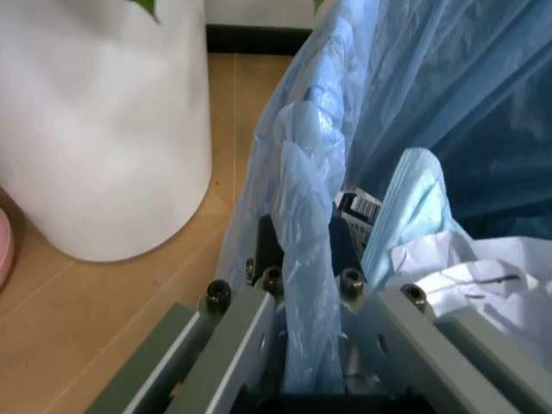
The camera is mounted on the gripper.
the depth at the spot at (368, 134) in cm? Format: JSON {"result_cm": 21.0}
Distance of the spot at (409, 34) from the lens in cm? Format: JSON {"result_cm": 17.1}
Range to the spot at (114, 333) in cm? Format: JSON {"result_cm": 42.5}
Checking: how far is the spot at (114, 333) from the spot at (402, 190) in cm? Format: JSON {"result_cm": 43.8}
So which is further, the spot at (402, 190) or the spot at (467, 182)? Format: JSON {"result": "spot at (467, 182)"}
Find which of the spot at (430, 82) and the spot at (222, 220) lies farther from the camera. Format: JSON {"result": "spot at (222, 220)"}
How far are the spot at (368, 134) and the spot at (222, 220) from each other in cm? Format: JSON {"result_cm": 37.3}
